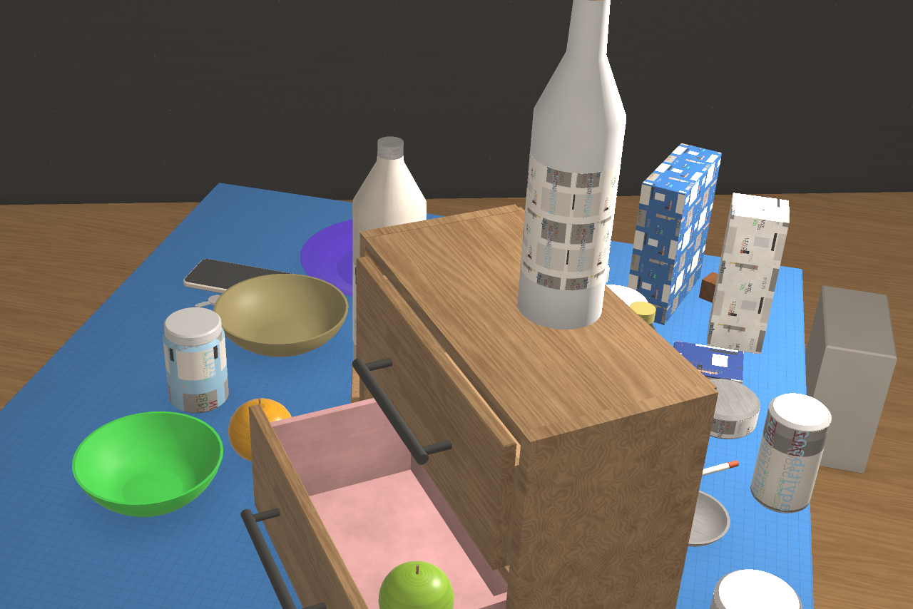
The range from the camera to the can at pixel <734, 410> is 1.40 m.
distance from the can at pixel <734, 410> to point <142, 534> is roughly 0.69 m
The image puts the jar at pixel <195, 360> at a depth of 1.36 m.
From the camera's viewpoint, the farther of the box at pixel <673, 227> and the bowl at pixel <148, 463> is the box.
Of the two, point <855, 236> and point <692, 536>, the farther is point <855, 236>.
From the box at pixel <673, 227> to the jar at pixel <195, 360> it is 0.64 m.
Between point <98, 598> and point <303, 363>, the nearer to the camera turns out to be point <98, 598>.
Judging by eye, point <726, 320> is 1.56 m from the camera.
